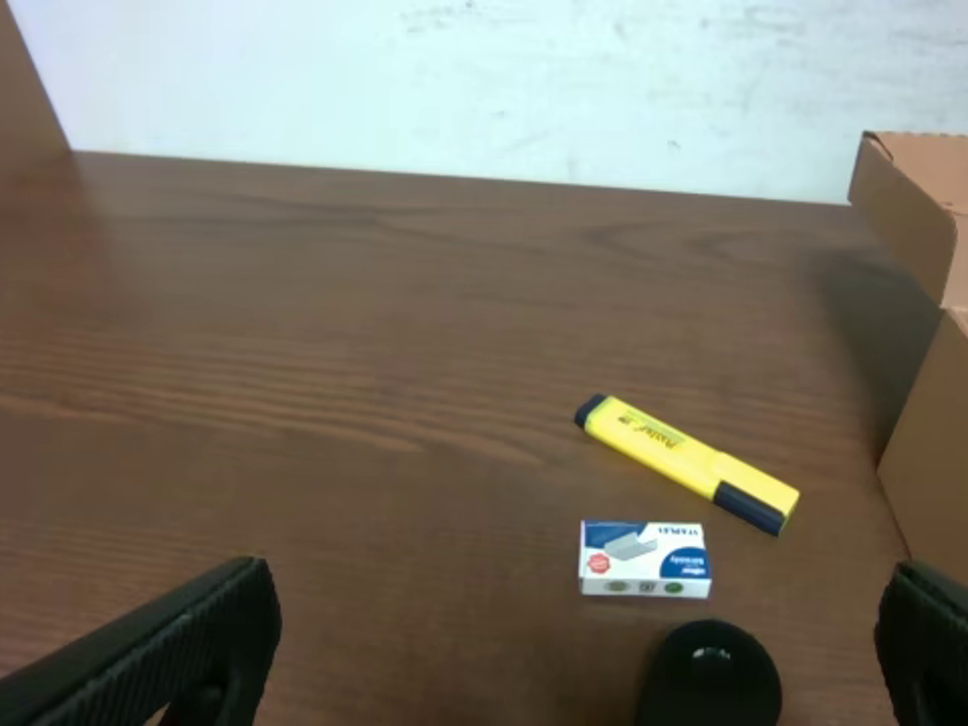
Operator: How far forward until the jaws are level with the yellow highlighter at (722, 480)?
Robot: I'd say 180 mm.
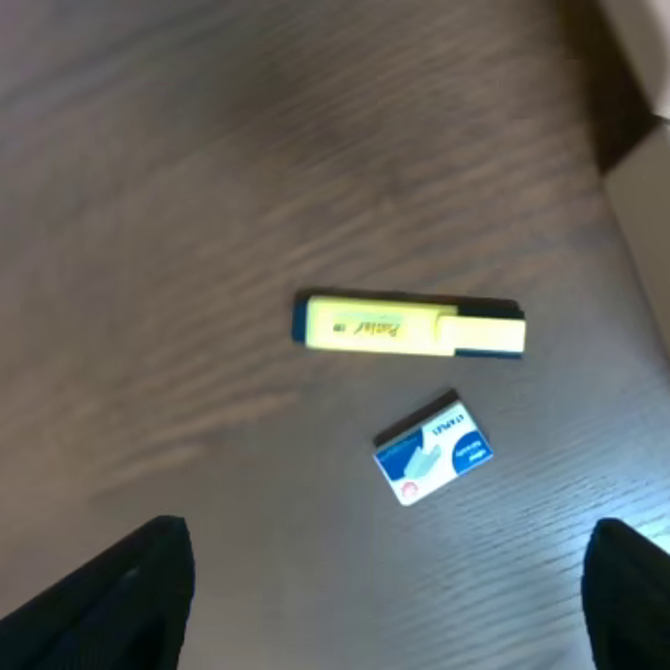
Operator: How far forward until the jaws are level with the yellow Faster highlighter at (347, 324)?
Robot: I'd say 204 mm.
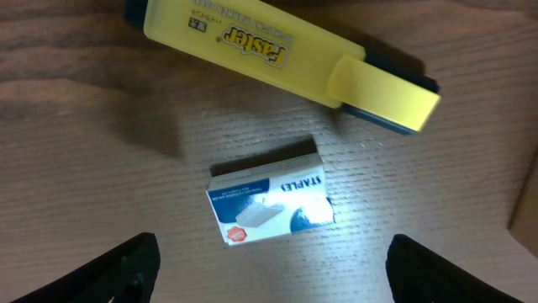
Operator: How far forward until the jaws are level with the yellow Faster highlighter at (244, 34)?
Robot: I'd say 31 mm.
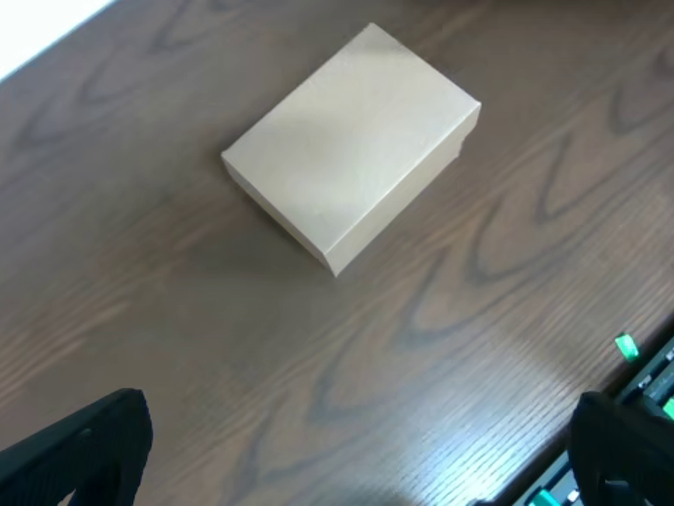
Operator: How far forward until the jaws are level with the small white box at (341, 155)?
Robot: I'd say 326 mm.
